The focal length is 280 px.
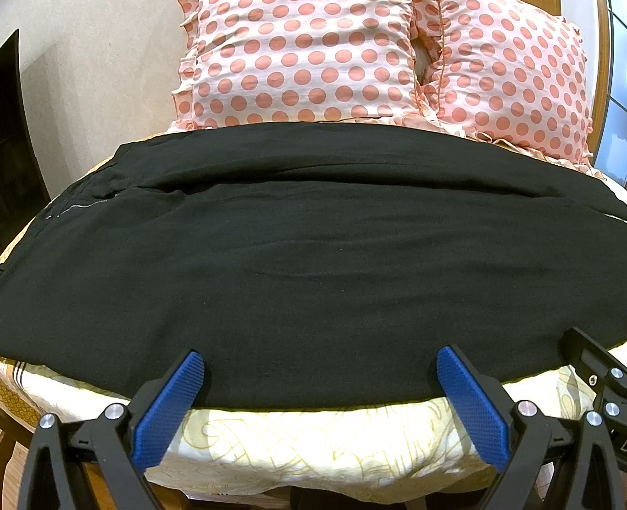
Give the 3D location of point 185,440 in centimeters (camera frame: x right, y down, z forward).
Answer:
(-5.1, 7.2, 8.5)

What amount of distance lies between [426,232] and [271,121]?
37.4 cm

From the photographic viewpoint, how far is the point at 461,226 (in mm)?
188

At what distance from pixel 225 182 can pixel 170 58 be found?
0.521m

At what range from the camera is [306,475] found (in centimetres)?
8.2

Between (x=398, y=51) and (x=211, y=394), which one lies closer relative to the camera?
(x=211, y=394)

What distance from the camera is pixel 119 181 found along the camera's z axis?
26.4 centimetres

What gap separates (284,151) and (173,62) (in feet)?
1.666

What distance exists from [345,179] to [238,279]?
0.468 feet

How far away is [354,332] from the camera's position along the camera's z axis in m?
0.122

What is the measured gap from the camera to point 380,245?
0.171 m

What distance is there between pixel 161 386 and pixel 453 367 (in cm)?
10.5

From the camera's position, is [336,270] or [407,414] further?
[336,270]

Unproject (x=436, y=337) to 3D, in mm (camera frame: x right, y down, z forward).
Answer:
(57, 37, 117)

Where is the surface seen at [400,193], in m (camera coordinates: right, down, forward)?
(0.072, -0.052, 0.226)

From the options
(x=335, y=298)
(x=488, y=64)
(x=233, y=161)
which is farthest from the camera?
(x=488, y=64)

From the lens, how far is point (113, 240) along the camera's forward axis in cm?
18.3

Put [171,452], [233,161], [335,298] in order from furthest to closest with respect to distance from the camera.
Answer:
[233,161]
[335,298]
[171,452]

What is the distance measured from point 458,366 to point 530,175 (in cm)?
31.7

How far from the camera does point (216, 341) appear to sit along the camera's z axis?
4.70 inches

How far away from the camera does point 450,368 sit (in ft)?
0.303

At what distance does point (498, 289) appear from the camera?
5.40 inches

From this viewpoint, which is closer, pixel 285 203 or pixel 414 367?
pixel 414 367
